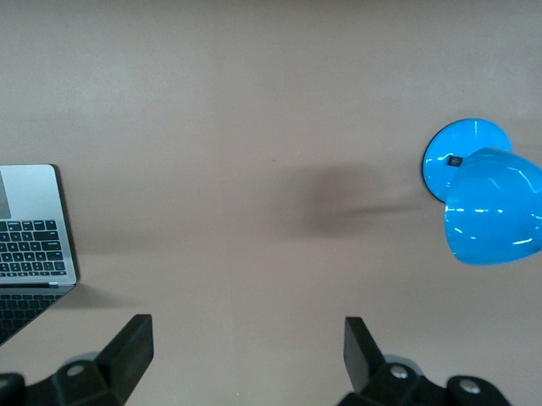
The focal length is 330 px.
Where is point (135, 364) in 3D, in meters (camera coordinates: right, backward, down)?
(-0.055, -0.131, 0.064)

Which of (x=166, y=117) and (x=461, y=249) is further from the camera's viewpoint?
(x=166, y=117)

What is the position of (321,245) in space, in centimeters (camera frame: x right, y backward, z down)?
(8.3, -56.2, 7.1)

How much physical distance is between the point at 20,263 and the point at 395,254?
2.117ft

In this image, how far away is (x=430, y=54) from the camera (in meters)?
0.485

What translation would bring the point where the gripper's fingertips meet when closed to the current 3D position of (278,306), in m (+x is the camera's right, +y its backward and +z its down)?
(0.020, -0.427, 0.125)

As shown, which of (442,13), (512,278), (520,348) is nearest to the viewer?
(442,13)

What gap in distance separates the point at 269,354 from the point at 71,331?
1.215 ft

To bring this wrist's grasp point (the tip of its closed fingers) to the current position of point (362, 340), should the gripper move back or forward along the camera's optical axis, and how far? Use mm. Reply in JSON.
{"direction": "back", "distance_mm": 40}

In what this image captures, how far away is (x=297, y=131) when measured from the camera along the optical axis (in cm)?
51.2

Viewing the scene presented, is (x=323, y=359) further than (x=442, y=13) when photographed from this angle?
Yes

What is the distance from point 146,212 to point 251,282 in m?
0.215

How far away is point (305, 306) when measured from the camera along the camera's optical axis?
0.592 metres

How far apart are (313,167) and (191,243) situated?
0.792 feet

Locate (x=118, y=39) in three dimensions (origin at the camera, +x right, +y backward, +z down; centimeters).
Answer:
(-22.7, -47.5, -24.2)

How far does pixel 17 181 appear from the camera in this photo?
520mm

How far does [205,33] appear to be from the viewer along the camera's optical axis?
1.556ft

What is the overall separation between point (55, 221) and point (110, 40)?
302 mm

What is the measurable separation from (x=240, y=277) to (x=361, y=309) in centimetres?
22.7

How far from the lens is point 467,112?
50.7 cm

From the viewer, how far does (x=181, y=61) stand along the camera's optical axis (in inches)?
19.04

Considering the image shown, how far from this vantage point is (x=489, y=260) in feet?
0.991

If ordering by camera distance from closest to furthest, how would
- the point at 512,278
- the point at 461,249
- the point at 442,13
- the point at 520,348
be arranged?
1. the point at 461,249
2. the point at 442,13
3. the point at 512,278
4. the point at 520,348

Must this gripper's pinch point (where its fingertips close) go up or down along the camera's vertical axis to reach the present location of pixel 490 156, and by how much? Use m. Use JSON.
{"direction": "up", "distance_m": 0.106}

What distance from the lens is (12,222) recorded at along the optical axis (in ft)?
1.764

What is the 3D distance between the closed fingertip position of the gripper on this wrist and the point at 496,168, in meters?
0.272

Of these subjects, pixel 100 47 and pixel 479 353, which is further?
pixel 479 353
